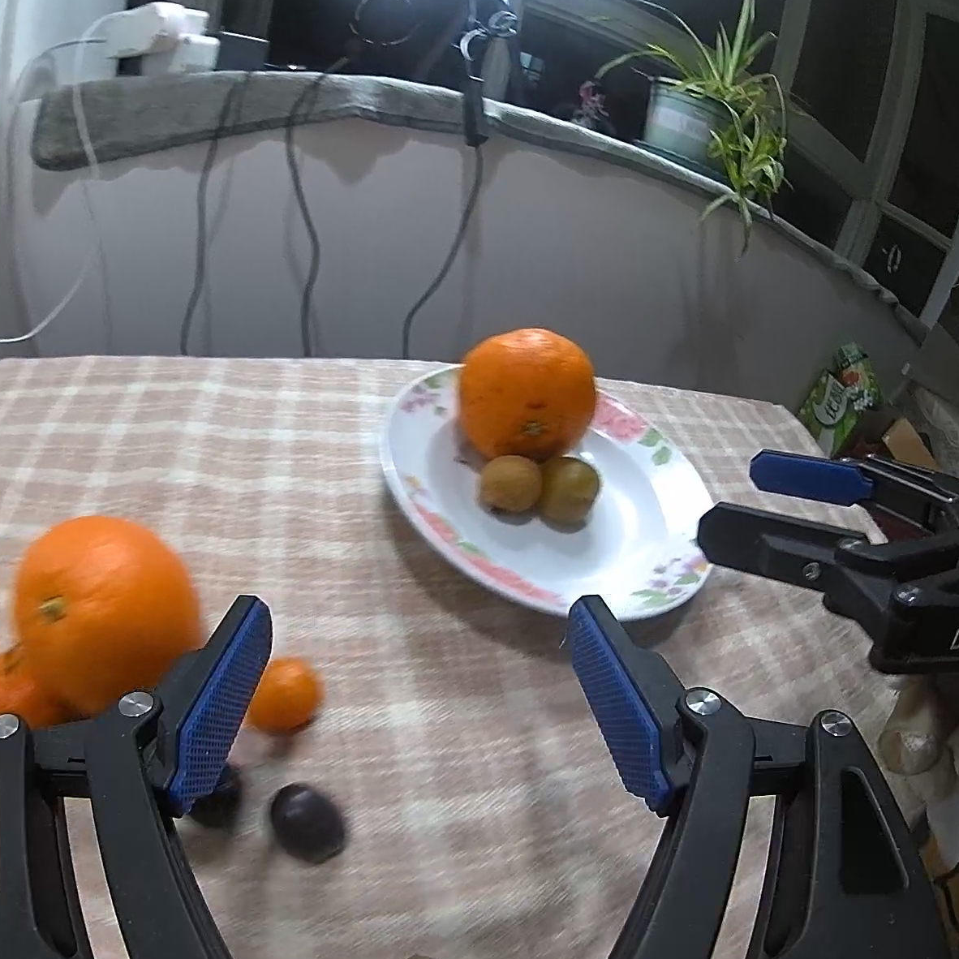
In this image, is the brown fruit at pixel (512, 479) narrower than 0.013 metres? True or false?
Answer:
false
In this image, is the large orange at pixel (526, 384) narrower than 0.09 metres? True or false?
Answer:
true
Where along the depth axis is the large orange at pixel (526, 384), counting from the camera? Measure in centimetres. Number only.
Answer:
23
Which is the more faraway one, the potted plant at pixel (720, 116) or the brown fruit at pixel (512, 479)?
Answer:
potted plant
